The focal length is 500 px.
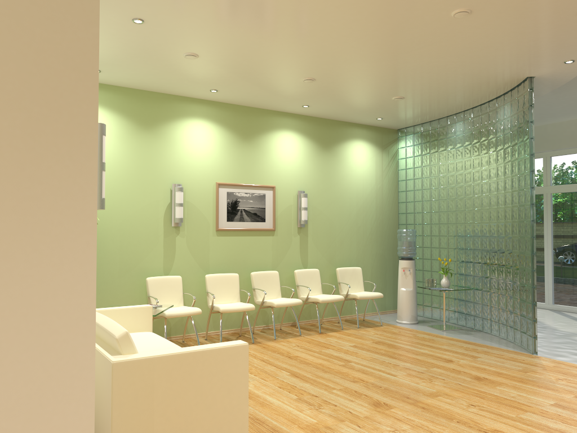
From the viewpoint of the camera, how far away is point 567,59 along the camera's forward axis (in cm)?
546

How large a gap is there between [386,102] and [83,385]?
19.8 ft

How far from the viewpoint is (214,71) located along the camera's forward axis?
5.89 meters

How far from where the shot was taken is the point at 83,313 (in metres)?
2.32

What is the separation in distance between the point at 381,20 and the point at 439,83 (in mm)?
2191

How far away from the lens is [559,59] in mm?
5463

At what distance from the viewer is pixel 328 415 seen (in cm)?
399

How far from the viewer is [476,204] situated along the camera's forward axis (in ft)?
24.6

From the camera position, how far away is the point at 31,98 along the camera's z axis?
2.22 metres

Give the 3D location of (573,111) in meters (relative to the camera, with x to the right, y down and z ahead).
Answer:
(4.84, -1.77, 8.47)

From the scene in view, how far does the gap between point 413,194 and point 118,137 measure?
16.6 ft

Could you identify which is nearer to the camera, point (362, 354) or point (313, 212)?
point (362, 354)

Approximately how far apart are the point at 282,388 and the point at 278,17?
3.37m

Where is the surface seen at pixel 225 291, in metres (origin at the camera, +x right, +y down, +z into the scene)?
(-0.88, 1.05, 6.94)

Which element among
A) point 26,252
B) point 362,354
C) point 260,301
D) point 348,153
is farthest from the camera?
point 348,153

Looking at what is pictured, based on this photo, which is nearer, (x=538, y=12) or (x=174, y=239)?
(x=538, y=12)

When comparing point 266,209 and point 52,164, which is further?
point 266,209

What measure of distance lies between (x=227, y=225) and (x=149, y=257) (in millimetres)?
1226

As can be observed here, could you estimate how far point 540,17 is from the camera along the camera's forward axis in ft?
14.4

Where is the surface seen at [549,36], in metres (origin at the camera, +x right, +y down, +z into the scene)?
(2.51, -1.74, 4.82)

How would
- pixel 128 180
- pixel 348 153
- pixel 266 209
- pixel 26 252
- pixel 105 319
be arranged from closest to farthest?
pixel 26 252, pixel 105 319, pixel 128 180, pixel 266 209, pixel 348 153

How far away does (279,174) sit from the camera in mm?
7783

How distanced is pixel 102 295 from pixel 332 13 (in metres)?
4.34
